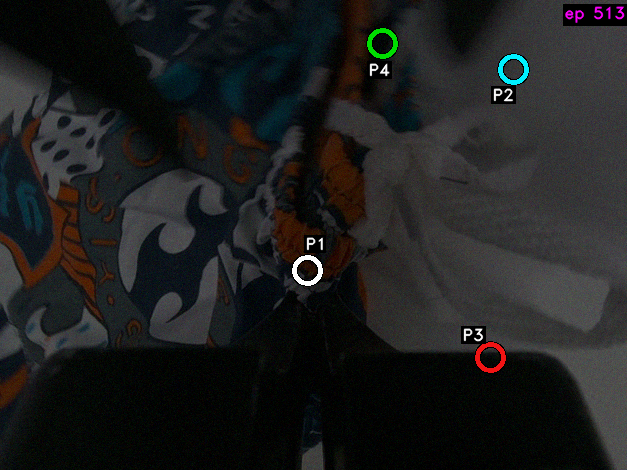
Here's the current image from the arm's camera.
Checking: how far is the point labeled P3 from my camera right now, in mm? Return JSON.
{"estimate_mm": 32}
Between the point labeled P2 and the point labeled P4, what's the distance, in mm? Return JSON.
{"estimate_mm": 53}
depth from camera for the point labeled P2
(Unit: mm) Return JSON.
{"estimate_mm": 143}
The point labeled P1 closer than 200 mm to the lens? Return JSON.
{"estimate": true}
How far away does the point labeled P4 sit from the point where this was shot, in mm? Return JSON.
{"estimate_mm": 135}
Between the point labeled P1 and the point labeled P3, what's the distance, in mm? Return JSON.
{"estimate_mm": 82}
